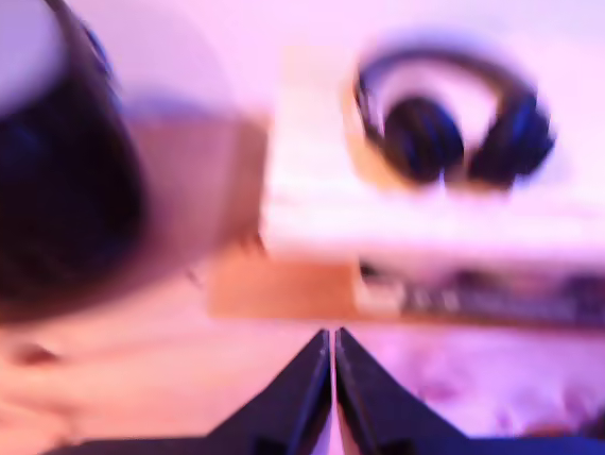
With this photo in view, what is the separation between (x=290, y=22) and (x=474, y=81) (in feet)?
0.790

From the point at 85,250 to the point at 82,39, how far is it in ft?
0.584

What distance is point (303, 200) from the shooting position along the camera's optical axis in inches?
14.54

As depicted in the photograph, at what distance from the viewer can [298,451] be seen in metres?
0.080

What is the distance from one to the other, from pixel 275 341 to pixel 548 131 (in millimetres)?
293

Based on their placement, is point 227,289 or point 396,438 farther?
point 227,289

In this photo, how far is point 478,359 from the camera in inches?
17.28

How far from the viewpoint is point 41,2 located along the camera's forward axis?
41.5 centimetres

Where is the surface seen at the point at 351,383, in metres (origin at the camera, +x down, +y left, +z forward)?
(0.032, -0.010, 0.097)

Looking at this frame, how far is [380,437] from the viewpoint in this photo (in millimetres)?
77

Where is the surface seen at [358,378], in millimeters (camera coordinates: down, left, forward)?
(31, -12, 98)

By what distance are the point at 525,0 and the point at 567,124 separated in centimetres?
22.5

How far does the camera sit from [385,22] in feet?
1.914

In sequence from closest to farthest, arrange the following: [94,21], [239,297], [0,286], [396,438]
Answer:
[396,438] → [0,286] → [239,297] → [94,21]

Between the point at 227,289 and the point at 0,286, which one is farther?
the point at 227,289

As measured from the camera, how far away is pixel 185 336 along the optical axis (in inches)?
17.91

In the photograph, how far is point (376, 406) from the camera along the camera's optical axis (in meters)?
0.087

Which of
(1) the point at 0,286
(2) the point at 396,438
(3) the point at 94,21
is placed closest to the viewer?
(2) the point at 396,438

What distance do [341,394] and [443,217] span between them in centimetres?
27.2

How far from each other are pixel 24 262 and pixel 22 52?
16.0 centimetres

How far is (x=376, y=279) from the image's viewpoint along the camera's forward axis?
427mm

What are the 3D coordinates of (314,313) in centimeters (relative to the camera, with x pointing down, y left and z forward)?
(8.4, -1.2, 46.9)

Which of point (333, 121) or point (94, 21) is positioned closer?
point (333, 121)
